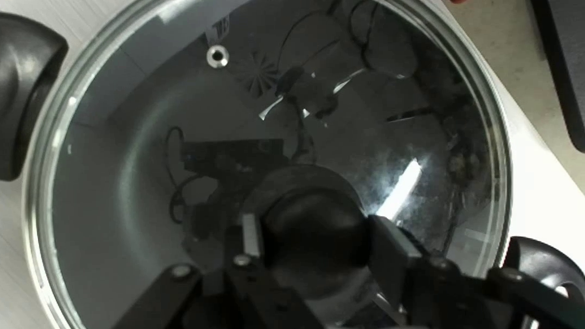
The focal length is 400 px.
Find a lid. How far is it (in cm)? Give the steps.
Position in the image: (351, 116)
Edges: (27, 196), (495, 99)
Apparent size = sqrt((495 - 27)^2 + (196 - 99)^2) = 478 px
Real size: about 24.2 cm
Distance from the camera = focal length * real size / apparent size = 400 * 24.2 / 478 = 20.3 cm
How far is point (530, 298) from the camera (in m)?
0.108
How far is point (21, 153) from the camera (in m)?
0.211
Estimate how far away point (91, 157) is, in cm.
20.2
